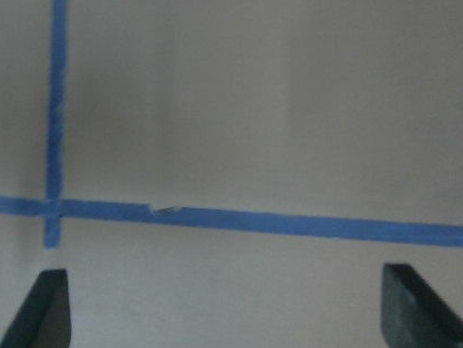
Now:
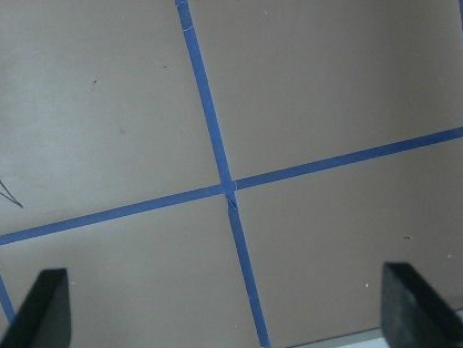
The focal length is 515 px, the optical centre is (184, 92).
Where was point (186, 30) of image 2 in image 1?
out of view
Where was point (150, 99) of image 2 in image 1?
out of view
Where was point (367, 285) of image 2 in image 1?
out of view
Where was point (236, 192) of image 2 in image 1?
out of view
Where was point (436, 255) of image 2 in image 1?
out of view
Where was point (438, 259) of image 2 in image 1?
out of view
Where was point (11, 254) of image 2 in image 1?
out of view
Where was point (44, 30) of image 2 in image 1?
[282, 331]
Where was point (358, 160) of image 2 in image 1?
out of view
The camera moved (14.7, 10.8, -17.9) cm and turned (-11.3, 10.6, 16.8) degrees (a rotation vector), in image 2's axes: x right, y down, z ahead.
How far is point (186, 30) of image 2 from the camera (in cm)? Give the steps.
In image 1: out of view, so can't triangulate
Depth by eye ≈ 45.5 cm
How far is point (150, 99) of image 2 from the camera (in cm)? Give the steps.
In image 1: out of view, so can't triangulate
Depth by eye ≈ 47.0 cm
